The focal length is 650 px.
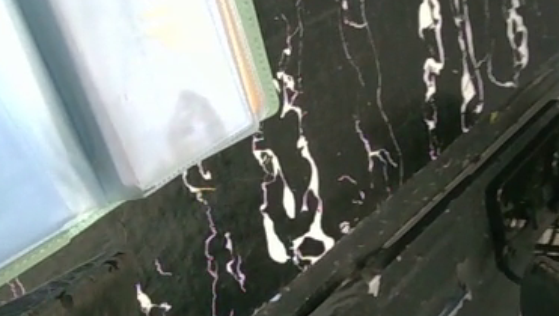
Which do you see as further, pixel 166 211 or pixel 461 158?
pixel 461 158

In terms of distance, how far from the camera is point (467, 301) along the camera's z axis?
41.2cm

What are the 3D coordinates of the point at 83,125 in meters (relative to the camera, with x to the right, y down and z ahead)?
(-0.059, -0.010, 0.205)

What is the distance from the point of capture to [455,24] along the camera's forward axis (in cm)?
38.0

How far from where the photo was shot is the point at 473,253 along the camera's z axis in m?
0.419

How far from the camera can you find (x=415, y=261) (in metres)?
0.372

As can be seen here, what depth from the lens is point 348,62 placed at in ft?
1.028

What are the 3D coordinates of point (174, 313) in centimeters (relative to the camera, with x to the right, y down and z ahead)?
(-3.9, 6.0, 25.0)

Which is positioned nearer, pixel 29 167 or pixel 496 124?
pixel 29 167

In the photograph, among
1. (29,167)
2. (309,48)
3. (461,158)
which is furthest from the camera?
(461,158)

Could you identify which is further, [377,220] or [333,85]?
[377,220]

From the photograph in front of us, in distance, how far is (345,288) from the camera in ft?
1.084

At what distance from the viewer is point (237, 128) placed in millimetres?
240

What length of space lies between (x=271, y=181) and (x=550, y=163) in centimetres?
28.0

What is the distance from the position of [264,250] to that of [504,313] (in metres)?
0.251

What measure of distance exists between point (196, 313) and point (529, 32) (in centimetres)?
32.4

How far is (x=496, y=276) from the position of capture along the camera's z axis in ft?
1.450

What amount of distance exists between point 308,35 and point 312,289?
0.118 meters

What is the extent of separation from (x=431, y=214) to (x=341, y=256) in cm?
8.4

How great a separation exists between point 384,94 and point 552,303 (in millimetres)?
220

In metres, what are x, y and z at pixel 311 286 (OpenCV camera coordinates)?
(0.016, 0.062, 0.308)

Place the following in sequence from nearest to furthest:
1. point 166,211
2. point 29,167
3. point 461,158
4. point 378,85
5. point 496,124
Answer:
point 29,167 < point 166,211 < point 378,85 < point 461,158 < point 496,124

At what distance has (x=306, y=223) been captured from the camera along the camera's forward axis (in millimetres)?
300
